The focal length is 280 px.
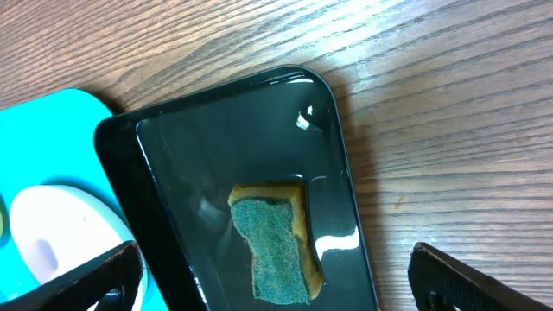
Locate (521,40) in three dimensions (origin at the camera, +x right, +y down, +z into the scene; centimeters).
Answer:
(13.0, -6.0, 14.6)

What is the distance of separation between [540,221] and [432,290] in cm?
14.7

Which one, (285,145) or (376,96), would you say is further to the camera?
(285,145)

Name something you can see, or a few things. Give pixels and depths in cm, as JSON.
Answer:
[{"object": "sponge", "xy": [276, 242], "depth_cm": 20.0}, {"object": "black tray", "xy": [191, 155], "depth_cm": 23.4}]

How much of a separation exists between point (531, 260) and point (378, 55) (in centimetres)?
16.5

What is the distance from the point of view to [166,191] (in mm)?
254

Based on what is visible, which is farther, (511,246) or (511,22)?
(511,246)

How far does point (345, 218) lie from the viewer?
0.210 metres

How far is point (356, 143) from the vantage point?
192mm

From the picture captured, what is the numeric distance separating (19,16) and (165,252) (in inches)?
9.85

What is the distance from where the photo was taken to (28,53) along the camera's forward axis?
10.32 inches

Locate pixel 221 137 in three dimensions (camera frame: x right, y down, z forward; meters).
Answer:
(-0.041, -0.013, 0.220)

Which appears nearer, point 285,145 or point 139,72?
point 285,145

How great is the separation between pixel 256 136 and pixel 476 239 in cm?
16.7

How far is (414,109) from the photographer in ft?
0.568

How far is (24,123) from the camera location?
29.2cm

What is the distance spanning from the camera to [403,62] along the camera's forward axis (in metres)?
0.167

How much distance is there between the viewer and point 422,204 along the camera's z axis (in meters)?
0.191
